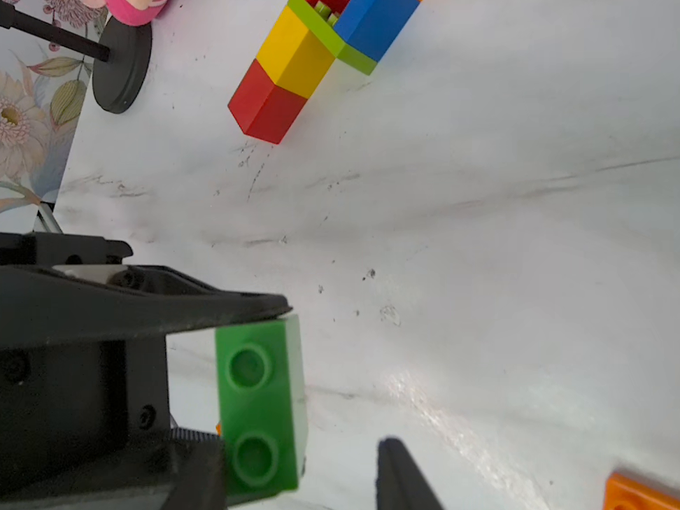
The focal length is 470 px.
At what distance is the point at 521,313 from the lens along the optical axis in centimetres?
21.8

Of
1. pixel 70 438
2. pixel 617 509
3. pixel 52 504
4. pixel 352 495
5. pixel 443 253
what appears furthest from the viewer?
pixel 352 495

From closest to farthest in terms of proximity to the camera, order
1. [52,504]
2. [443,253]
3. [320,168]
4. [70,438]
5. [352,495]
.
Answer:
[52,504]
[70,438]
[443,253]
[352,495]
[320,168]

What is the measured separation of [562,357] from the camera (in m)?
0.21

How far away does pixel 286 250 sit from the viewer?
31.3cm

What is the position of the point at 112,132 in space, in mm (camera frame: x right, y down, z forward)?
(-258, -130, 500)

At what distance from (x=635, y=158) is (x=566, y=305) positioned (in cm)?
6.1

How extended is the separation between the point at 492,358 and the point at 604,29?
0.462 feet

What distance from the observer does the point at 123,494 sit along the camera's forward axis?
117mm

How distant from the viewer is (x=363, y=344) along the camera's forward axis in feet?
0.89

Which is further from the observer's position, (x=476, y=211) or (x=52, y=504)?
(x=476, y=211)

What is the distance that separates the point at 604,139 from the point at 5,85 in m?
0.66

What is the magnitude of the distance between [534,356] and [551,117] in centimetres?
9.7

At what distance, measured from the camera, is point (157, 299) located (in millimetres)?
119

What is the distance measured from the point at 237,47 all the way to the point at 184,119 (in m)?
0.08

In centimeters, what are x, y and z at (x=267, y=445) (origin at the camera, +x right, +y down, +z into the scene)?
(-1.7, 4.0, 11.2)

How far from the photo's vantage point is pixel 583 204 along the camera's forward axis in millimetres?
204

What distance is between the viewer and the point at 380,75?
0.27 meters

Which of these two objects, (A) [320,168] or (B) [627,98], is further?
(A) [320,168]

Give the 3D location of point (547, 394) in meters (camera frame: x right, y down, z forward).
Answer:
(0.085, 0.053, 0.211)

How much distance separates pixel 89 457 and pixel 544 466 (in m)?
0.17

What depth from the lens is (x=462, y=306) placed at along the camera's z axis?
23.5 cm
